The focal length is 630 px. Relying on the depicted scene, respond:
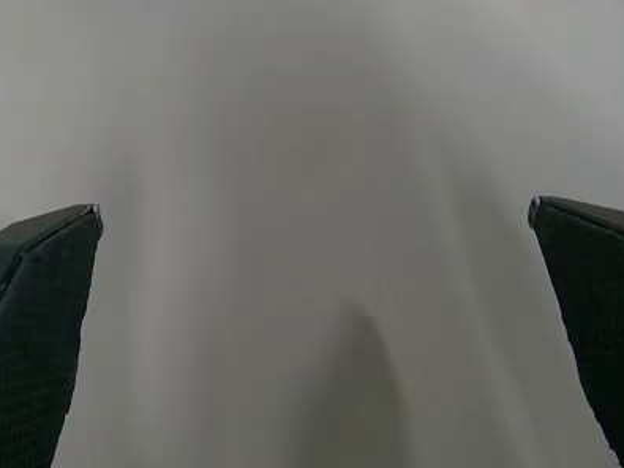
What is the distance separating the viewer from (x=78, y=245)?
88mm

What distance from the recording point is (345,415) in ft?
0.404

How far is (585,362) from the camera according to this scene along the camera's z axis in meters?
0.089

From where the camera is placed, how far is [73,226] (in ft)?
0.283

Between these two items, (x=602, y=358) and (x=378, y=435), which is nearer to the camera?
(x=602, y=358)

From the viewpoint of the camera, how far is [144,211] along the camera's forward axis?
0.429 feet

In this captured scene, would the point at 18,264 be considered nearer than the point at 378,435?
Yes

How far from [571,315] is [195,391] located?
6.5 cm

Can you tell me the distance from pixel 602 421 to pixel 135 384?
7.4cm

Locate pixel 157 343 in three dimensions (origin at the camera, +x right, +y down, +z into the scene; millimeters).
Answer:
(-29, 21, 117)

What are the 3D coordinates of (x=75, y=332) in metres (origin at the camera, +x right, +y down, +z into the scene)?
(-0.033, 0.014, 0.086)

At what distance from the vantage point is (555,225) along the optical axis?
97 millimetres

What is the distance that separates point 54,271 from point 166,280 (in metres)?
0.046

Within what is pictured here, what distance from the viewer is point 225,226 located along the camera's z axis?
0.444ft

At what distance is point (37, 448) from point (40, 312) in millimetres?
16

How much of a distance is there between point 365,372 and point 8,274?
3.11 inches

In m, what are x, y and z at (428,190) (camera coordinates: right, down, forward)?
(0.029, -0.011, 0.158)

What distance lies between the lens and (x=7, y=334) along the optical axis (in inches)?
2.54

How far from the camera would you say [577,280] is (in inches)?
3.61
